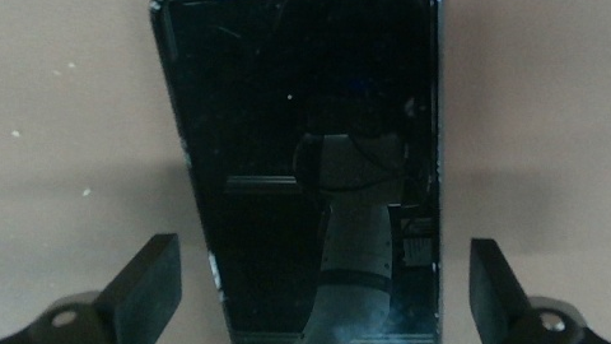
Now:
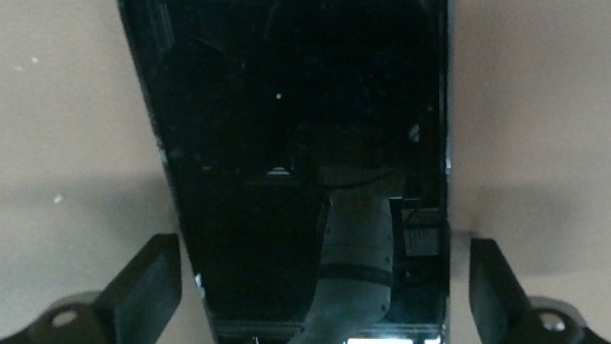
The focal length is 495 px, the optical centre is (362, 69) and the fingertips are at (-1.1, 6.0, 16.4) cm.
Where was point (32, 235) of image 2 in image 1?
[61, 225]
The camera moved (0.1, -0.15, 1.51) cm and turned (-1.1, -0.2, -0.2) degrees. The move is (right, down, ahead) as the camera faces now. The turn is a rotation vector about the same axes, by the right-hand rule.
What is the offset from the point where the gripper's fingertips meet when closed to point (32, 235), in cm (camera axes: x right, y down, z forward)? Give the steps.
Match in image 1: (61, 225)
Lens distortion: small
With the camera's turn undone = (61, 225) rotated by (1.1, 0.2, 0.2) degrees = (65, 213)
Disparity in x = 65 - 32 = 33 px
Pixels from centre = 65 - 362 = -297 px
Depth = (focal length * move right - pixels from centre * move ahead) / disparity = (495 * 0.1 - (-297) * 1.51) / 33 = (49.5 - (-448.47)) / 33 = 497.97 / 33 = 15.1 cm
Right of the camera = (x - centre x) * depth / focal length = (32 - 362) * 15.1 / 495 = -10.1 cm
Down from the camera = (y - centre y) * depth / focal length = (235 - 69) * 15.1 / 495 = 5.1 cm
Offset = (right, down, depth) - fingertips = (-10.1, 5.1, 15.1) - (-1.1, 6.0, 16.4) = (-9.0, -0.9, -1.3) cm
Between the fingers? no
